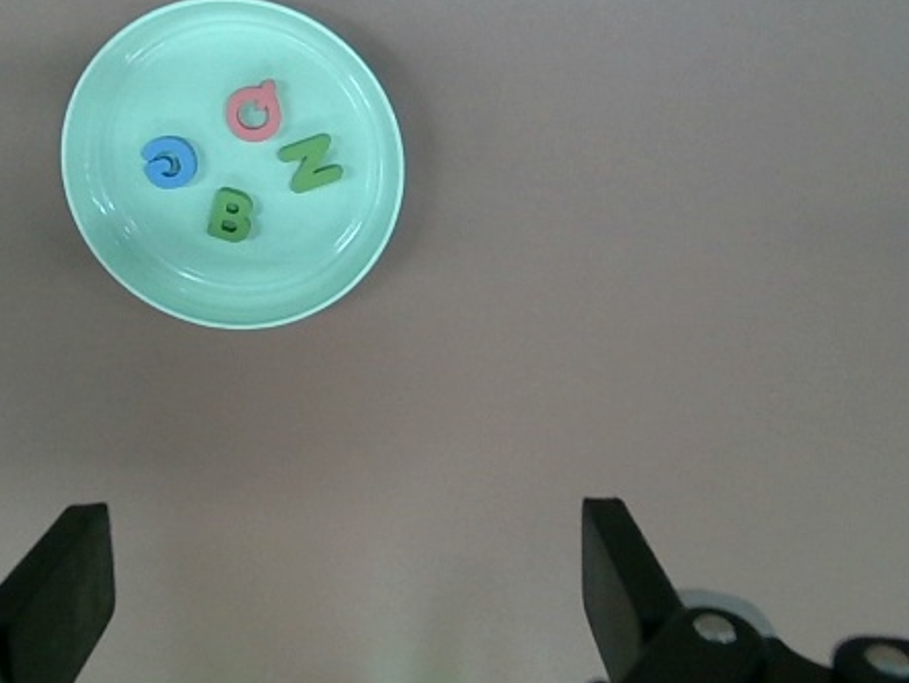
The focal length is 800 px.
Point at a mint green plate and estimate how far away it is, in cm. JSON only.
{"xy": [256, 256], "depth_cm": 50.1}
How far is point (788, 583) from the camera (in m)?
0.588
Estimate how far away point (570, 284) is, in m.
0.514
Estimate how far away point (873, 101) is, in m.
0.483
